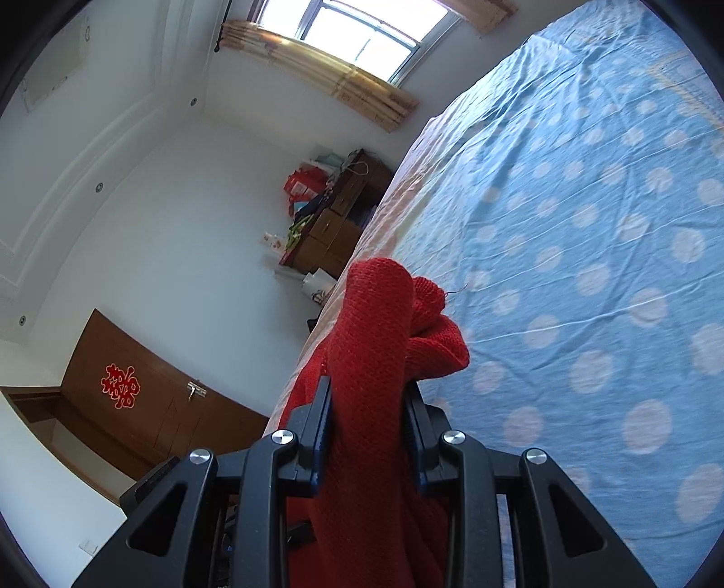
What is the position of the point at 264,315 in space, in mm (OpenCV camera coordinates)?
(-777, 24, 2094)

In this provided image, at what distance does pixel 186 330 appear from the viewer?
5.797 ft

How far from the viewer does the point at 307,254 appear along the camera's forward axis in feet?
6.511

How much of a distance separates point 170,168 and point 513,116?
9.117 feet

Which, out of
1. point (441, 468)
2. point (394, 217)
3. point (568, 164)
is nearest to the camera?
point (441, 468)

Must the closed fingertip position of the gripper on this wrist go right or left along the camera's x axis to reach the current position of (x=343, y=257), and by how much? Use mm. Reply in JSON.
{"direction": "left", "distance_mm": 146}

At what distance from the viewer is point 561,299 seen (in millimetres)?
170

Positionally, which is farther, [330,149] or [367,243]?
[330,149]

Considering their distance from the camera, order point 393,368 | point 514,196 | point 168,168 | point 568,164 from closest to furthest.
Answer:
point 393,368
point 568,164
point 514,196
point 168,168

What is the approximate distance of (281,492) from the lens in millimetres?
60

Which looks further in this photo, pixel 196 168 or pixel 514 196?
pixel 196 168

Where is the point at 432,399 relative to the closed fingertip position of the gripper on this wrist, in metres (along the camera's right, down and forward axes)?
(0.062, 0.044, 0.113)

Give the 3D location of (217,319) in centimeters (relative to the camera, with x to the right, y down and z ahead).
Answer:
(-110.9, 5.8, 190.3)

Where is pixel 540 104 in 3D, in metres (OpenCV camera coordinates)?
(0.301, -0.354, 0.301)

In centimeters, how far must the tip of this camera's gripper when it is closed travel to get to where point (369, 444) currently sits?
4.7

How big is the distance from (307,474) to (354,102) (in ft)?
7.787

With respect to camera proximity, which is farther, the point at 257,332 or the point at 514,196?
the point at 257,332

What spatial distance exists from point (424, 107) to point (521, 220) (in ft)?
6.769

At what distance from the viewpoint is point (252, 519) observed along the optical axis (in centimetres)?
4.5

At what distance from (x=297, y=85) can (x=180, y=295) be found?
6.615 feet

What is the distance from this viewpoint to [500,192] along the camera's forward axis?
0.313 m

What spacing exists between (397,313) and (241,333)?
2.107 meters

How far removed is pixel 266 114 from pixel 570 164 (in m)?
2.882

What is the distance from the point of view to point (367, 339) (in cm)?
9.2

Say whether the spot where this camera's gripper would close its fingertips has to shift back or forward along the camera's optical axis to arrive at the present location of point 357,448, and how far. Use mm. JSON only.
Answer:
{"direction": "back", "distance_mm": 46}

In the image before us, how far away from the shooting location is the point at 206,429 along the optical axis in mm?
1665

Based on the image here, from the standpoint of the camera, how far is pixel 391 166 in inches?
90.06
